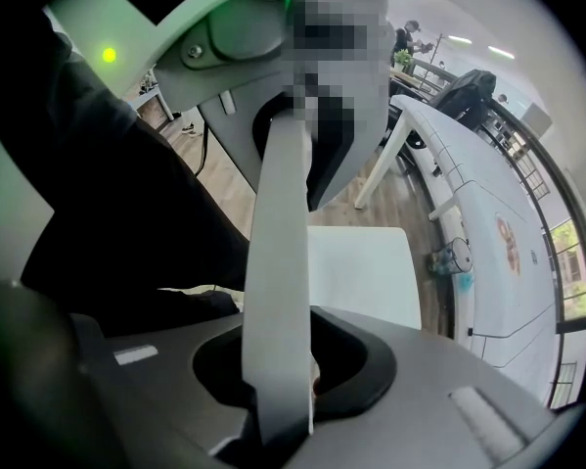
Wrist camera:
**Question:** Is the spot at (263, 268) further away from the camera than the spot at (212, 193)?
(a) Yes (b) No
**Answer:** b

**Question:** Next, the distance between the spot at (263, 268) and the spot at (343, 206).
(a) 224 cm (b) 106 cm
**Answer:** b

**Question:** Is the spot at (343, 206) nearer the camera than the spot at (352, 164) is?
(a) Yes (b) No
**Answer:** b

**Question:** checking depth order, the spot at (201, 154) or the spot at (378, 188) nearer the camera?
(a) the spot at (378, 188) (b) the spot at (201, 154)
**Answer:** a

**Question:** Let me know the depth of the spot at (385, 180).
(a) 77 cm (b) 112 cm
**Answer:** b

